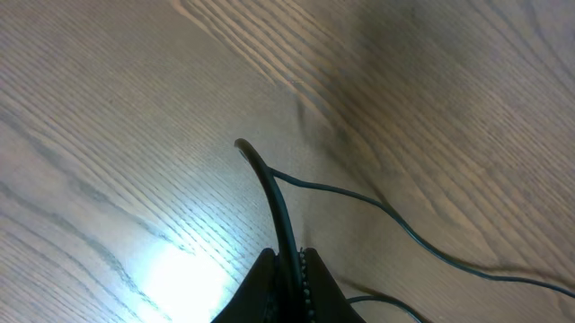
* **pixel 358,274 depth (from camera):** 29.9 cm.
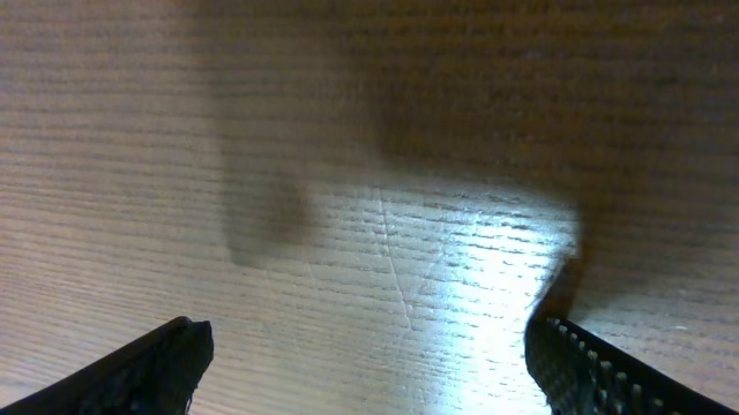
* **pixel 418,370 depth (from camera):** 11.5 cm.
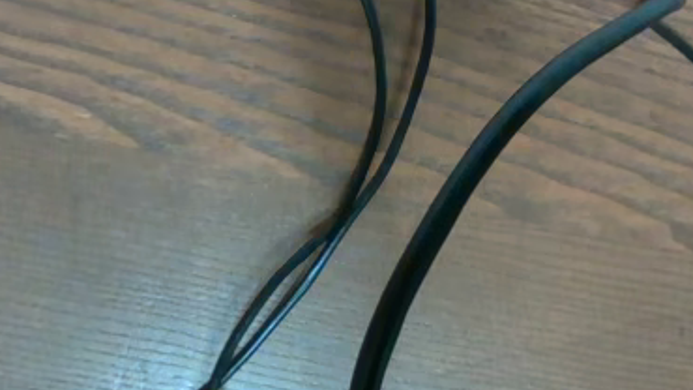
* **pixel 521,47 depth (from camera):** 27.3 cm.
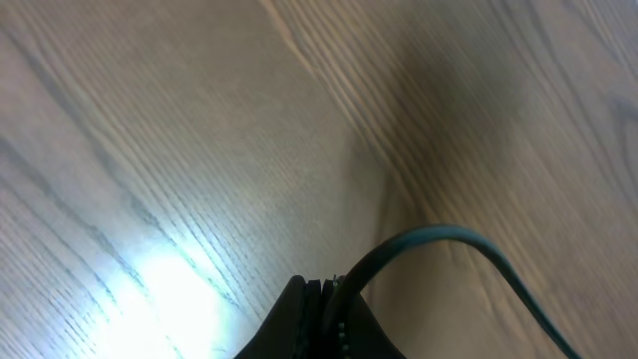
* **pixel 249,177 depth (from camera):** 29.4 cm.
